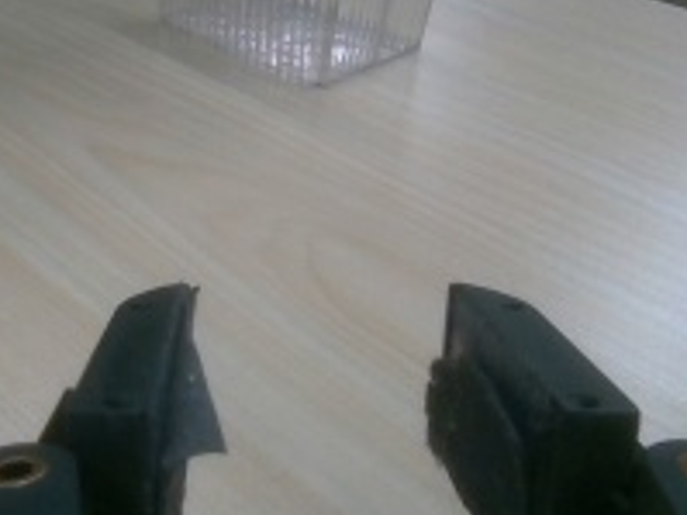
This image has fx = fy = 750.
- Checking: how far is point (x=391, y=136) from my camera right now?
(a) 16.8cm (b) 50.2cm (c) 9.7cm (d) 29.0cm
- (d)
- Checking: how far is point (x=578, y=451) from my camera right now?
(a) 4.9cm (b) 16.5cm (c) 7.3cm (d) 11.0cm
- (c)
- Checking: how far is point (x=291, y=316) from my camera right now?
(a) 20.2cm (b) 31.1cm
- (a)
